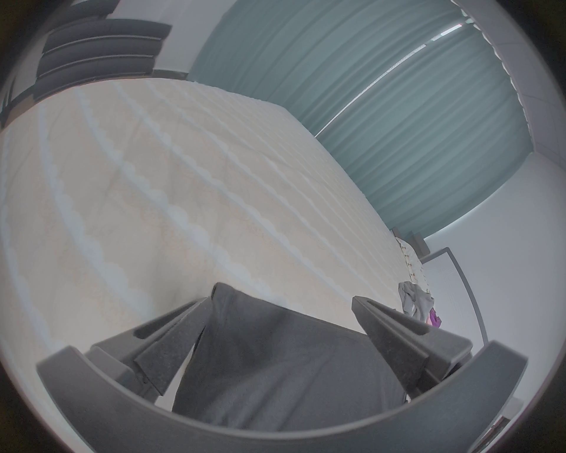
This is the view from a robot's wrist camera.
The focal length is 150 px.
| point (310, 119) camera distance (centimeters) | 118 |
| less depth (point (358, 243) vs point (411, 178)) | point (358, 243) |
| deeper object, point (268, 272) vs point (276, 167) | point (276, 167) |
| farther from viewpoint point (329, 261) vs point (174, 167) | point (329, 261) |
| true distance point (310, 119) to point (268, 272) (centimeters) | 144 |
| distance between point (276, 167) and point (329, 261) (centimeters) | 22 |
